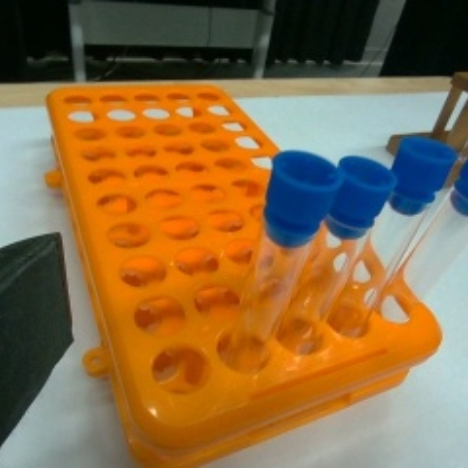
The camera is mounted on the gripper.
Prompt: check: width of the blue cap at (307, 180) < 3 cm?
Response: Yes

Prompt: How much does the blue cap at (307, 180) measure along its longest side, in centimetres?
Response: I'd guess 2.2 cm.

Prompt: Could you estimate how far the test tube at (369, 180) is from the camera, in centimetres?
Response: 11.5 cm or so.

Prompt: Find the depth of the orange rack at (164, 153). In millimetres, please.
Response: It's about 237 mm away.

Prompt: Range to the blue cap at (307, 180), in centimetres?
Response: 9.9 cm.

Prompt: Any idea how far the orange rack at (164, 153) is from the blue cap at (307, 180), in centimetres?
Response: roughly 15.3 cm

